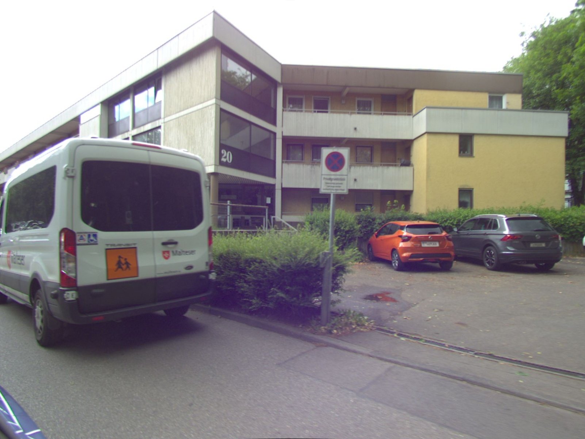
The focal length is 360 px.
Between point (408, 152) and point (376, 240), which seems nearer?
point (376, 240)

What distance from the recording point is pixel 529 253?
10032 millimetres

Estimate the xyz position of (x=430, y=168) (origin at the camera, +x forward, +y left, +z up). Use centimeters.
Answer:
(1837, -694, 250)

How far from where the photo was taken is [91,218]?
3.45 meters

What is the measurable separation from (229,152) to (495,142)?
18165 millimetres

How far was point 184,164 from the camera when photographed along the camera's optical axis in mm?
4118

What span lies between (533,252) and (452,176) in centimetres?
910

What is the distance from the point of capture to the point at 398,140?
69.1 ft

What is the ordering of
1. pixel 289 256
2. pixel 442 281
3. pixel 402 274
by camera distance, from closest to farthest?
1. pixel 289 256
2. pixel 442 281
3. pixel 402 274

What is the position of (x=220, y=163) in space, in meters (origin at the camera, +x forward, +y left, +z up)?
(4.59, 0.91, 0.68)

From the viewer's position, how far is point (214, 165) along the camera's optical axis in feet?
14.8

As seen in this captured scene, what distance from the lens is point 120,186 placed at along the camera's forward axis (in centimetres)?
369

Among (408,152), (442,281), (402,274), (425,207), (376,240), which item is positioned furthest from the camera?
(408,152)

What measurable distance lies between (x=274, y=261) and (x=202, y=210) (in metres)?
1.31

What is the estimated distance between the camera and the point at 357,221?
1364 cm

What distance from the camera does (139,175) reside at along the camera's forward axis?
3.75 metres

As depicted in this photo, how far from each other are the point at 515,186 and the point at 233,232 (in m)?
18.7

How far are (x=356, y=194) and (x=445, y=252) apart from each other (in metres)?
11.0

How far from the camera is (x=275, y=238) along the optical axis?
5.60 metres

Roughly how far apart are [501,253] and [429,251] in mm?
2004

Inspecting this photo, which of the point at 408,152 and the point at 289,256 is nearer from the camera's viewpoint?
the point at 289,256

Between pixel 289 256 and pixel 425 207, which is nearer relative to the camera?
pixel 289 256

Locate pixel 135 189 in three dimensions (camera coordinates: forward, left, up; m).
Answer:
(3.67, 1.59, 0.30)
